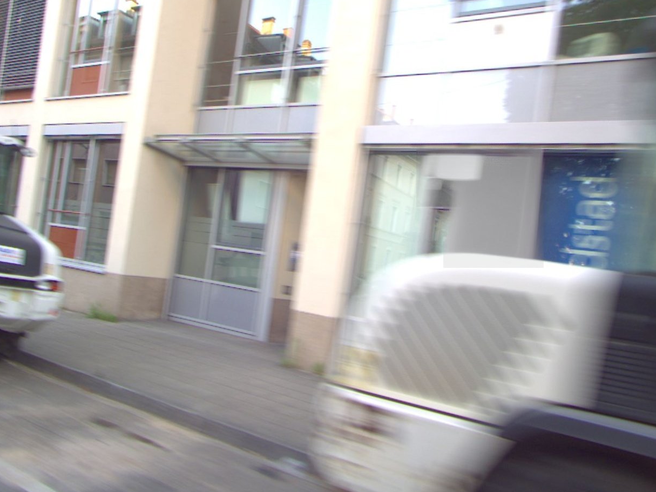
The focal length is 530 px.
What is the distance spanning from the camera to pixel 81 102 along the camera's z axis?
10426mm

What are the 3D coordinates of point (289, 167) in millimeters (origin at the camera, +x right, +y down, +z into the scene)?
(-661, -1273, 9006)

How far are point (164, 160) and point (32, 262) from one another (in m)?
4.87

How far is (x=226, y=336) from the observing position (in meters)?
9.31

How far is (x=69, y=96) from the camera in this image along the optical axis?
11.0m

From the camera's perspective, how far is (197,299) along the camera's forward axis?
10.0 meters

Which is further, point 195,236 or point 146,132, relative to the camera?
point 195,236

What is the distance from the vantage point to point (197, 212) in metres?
10.9

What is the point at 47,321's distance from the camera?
5582 millimetres

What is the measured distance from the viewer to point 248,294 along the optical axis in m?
9.43

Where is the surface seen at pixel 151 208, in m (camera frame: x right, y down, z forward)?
(-3.26, -0.67, 9.79)

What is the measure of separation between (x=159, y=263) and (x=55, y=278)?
4431 millimetres

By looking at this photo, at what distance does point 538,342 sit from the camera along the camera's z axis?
1924mm

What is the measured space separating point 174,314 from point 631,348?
9.39 m

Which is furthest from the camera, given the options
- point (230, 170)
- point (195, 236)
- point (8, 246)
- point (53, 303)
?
point (195, 236)

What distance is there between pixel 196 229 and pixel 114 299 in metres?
2.16

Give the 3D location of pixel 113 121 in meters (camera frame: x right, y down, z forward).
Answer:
(-3.99, -2.22, 9.89)

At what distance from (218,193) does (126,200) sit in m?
2.06

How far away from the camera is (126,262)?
30.9 feet

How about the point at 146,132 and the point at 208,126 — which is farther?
the point at 208,126

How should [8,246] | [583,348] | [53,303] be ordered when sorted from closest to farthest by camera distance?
1. [583,348]
2. [8,246]
3. [53,303]

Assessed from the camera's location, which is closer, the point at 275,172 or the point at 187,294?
the point at 275,172

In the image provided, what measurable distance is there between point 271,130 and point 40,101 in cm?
538
